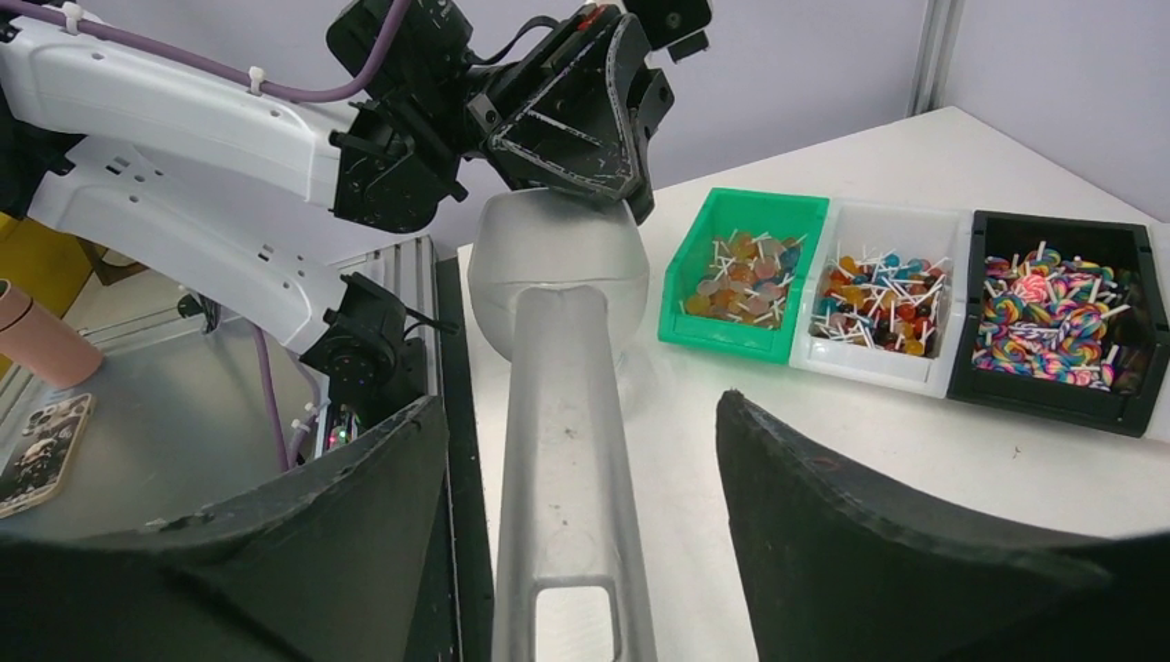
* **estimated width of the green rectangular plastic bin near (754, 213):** 0.118 m
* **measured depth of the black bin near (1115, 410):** 0.414 m
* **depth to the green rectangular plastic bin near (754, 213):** 0.616 m
